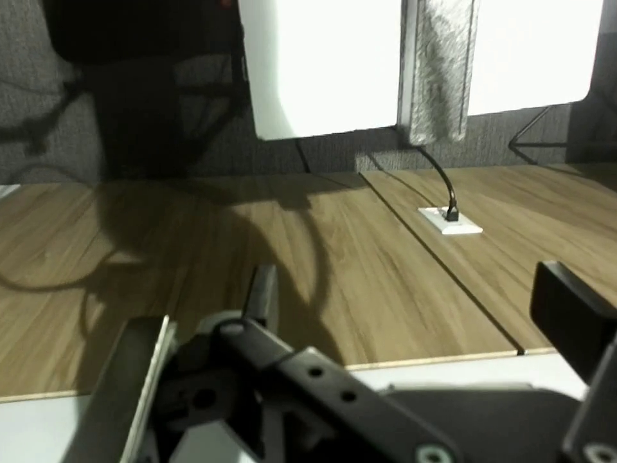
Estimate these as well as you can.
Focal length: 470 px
**Question:** For this image, determine the depth of the white socket plate located at <458, 226>.
**Answer:** It's about 94.4 centimeters away.

**Question:** From this vantage point, how far off is the dark slab located at <124, 385>?
**Answer:** Looks like 9.4 centimeters.

**Question:** Estimate the distance from the camera to the point at <387, 384>.
**Answer:** It's roughly 52.4 centimeters from the lens.

